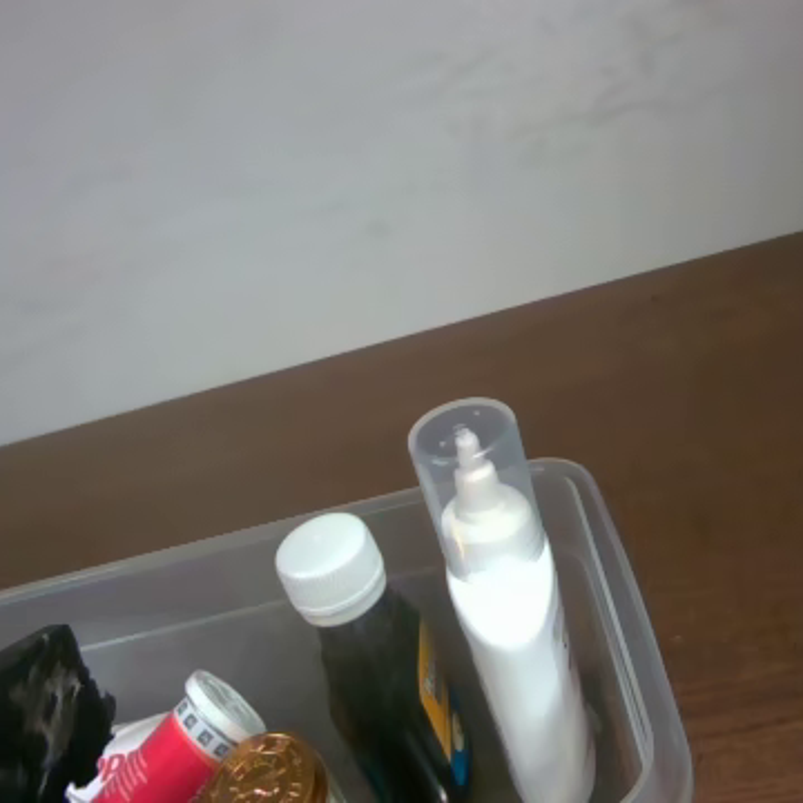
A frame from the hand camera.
Operator: If this photo were flipped left-to-right, on which side would the container at (181, 610) appear, left or right?
Robot: right
Operator: Would pulling the white bottle at (473, 478) toward the white ribbed cap at (331, 558) mean dragging it to the left in the image?
Robot: yes
Operator: Would moving the white bottle at (473, 478) leftward in the camera view bring it horizontally closer to the white ribbed cap at (331, 558)?
Robot: yes
